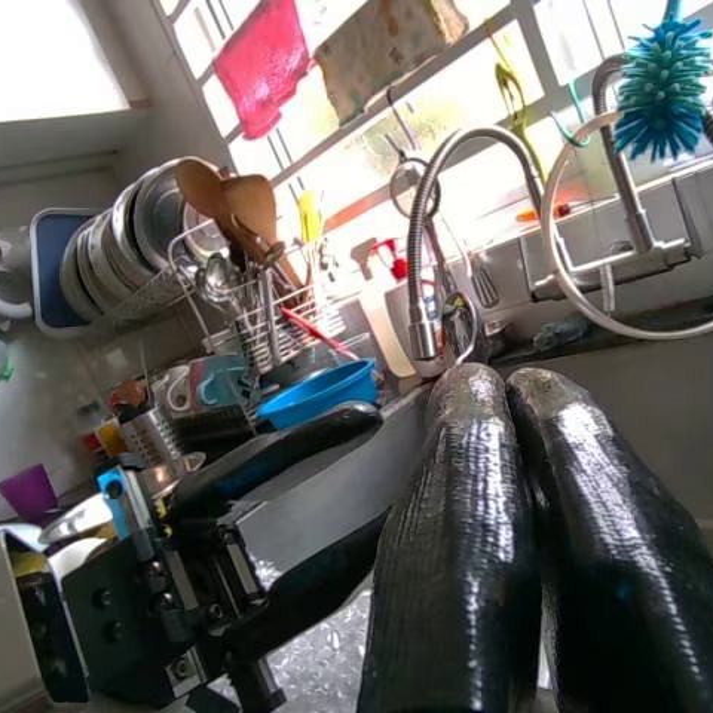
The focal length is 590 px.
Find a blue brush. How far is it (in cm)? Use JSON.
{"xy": [669, 63], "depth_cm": 38.1}
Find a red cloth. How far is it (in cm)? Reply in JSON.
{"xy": [262, 63], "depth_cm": 85.8}
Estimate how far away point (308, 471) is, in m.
0.209
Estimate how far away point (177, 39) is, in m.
0.957
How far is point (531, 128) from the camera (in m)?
0.670
